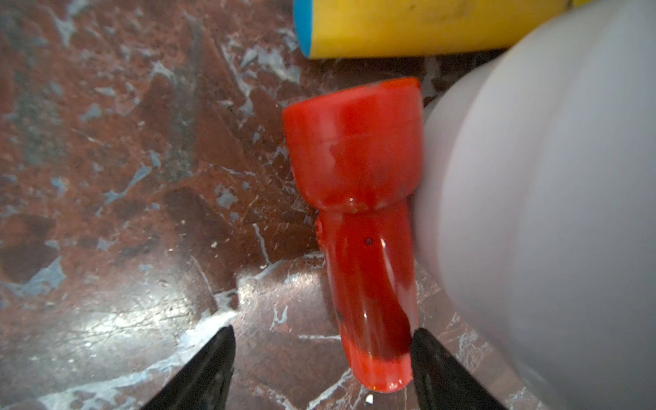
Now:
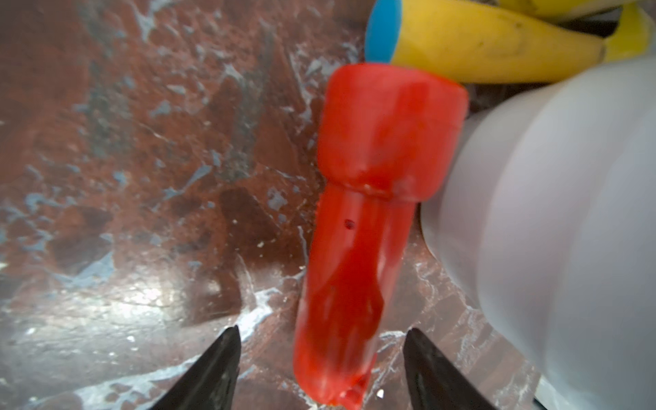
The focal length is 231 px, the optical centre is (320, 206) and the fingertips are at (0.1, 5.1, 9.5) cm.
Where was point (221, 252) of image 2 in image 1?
[172, 254]
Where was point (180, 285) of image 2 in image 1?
[133, 290]
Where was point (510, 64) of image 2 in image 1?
[456, 27]
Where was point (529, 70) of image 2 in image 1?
[482, 33]
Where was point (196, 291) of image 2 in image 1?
[150, 295]
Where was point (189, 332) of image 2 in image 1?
[148, 337]
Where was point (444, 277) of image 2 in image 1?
[428, 272]
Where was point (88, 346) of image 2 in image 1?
[46, 353]
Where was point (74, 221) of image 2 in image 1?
[17, 230]
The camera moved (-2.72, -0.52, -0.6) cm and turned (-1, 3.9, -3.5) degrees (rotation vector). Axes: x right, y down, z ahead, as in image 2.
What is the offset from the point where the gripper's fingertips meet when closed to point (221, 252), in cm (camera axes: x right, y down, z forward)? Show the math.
Match in image 1: (172, 254)
Lens distortion: small
Without the rotation = (172, 254) rotated by (1, -3.9, 3.5) degrees = (147, 242)
Parallax in x = 147 - 221 = -74 px
Pixels from centre = 147 - 320 = -173 px
Depth = (focal length · move right - pixels from centre · move ahead) / parallax = (231 · (-2.72) - (-173) · (-0.6)) / (-74) = (-628.32 - 103.8) / (-74) = -732.12 / (-74) = 9.9 cm
Right of the camera ≈ -4.2 cm
Down from the camera ≈ 1.8 cm
Offset = (right, down, depth) - fingertips = (-4.2, 1.8, 9.9) - (0.1, 5.1, 9.5) = (-4.3, -3.3, 0.4) cm
Between the fingers? no
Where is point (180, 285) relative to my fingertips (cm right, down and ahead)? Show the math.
Match in image 1: (133, 290)
Lens distortion: small
Without the rotation = (133, 290) rotated by (1, -3.9, 3.5) degrees = (102, 278)
Parallax in x = 102 - 180 = -78 px
Pixels from centre = 102 - 320 = -218 px
Depth = (focal length · move right - pixels from centre · move ahead) / parallax = (231 · (-2.72) - (-218) · (-0.6)) / (-78) = (-628.32 - 130.8) / (-78) = -759.12 / (-78) = 9.7 cm
Right of the camera ≈ -5.9 cm
Down from the camera ≈ 3.1 cm
Offset = (right, down, depth) - fingertips = (-5.9, 3.1, 9.7) - (0.1, 5.1, 9.5) = (-6.0, -2.0, 0.2) cm
Between the fingers? no
